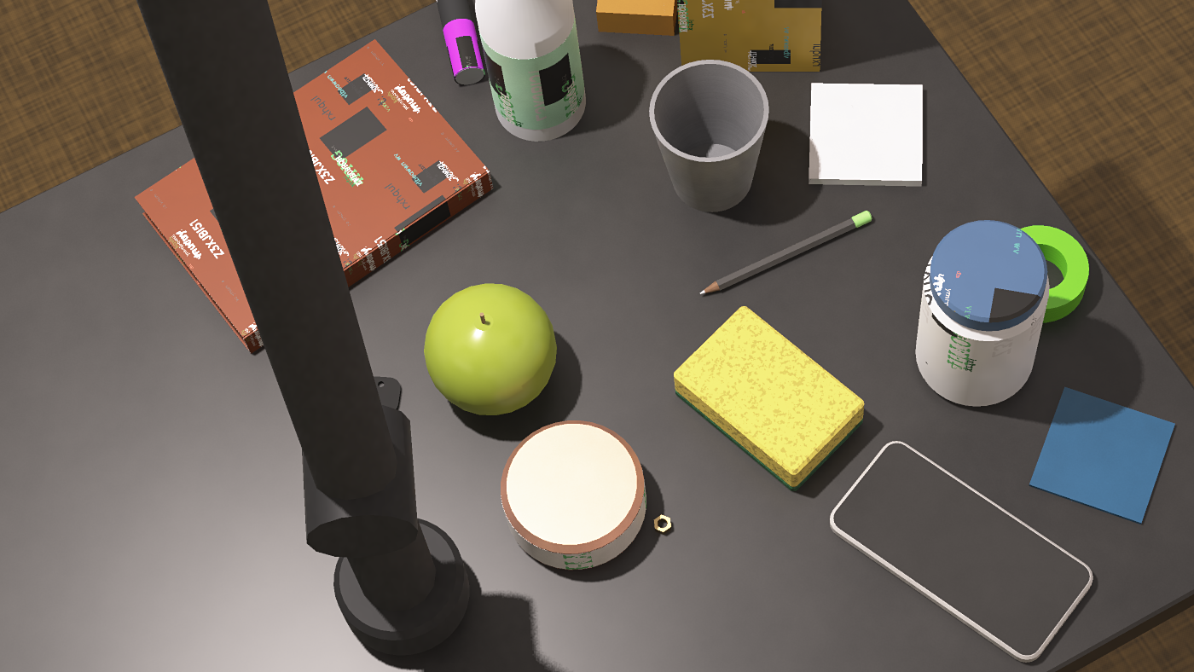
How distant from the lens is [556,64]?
145.7 centimetres

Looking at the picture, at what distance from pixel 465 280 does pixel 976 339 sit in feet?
1.104

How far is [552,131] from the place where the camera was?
1.521 metres

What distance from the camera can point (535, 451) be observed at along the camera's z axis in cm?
139.4

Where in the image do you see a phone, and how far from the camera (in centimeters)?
[961, 551], 137.6 centimeters

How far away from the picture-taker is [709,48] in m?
1.518

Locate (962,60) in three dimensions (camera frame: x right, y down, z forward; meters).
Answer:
(0.392, -0.295, 2.522)

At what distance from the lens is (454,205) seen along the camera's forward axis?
150.0 centimetres

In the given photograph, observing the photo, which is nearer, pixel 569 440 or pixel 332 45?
pixel 569 440

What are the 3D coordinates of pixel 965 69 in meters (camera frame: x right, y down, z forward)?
(0.394, -0.285, 2.517)

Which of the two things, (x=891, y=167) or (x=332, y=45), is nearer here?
(x=891, y=167)

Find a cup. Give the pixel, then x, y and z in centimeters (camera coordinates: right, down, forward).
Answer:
[710,127], at (7.2, -13.3, 150.1)

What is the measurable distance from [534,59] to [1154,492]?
455mm

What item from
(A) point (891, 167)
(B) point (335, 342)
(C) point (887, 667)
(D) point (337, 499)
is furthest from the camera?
(A) point (891, 167)

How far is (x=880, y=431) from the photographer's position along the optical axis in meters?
1.422

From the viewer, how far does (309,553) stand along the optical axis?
1413 mm

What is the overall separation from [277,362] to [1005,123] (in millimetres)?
1546

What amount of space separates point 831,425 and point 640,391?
4.89 inches

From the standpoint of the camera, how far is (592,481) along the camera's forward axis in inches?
54.44
